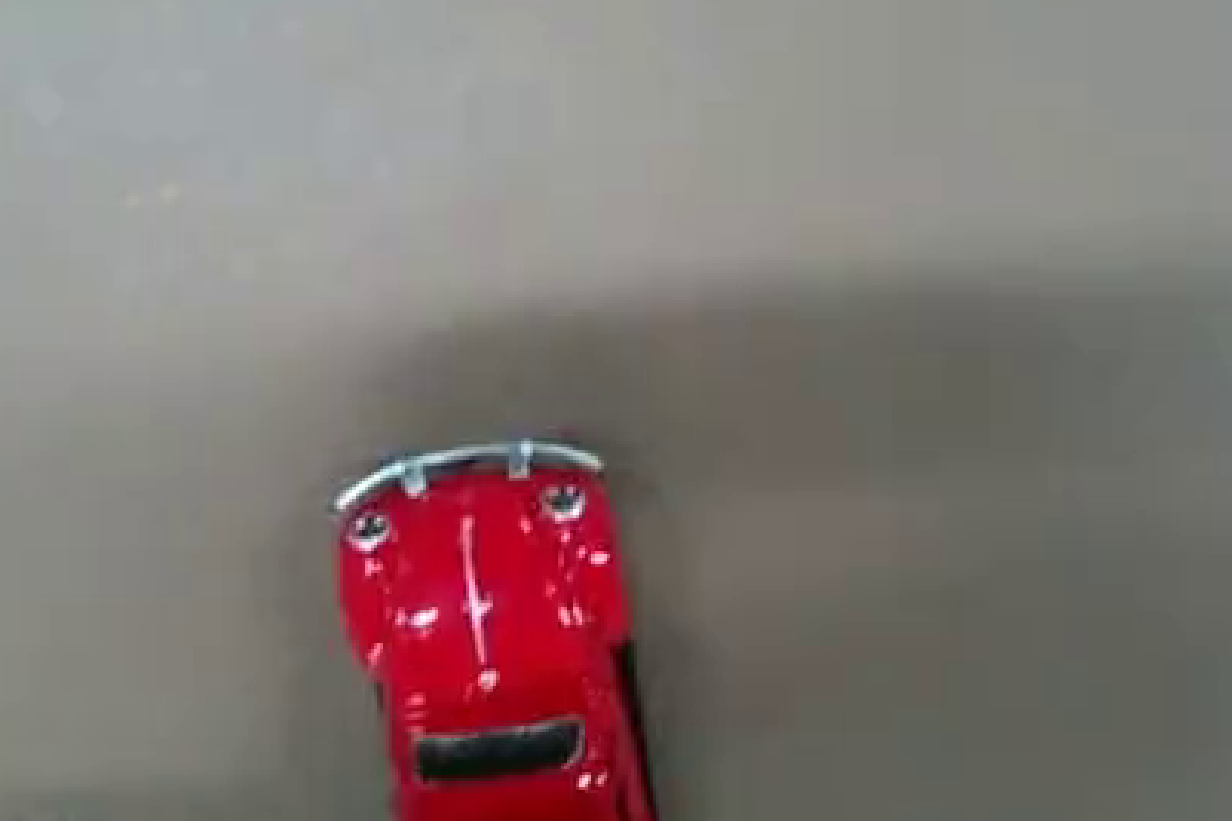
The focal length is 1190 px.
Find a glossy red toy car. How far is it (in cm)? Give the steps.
Position in the image: (476, 556)
Opposite edges: (396, 790), (643, 747)
Size in pixels = sqrt((643 - 396)^2 + (790 - 747)^2) = 251 px
True size: about 4.1 cm
Depth = focal length * true size / size in pixels = 1190 * 4.1 / 251 = 19.4 cm
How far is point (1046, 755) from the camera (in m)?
0.211
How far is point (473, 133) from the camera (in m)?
0.195
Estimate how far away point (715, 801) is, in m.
0.216
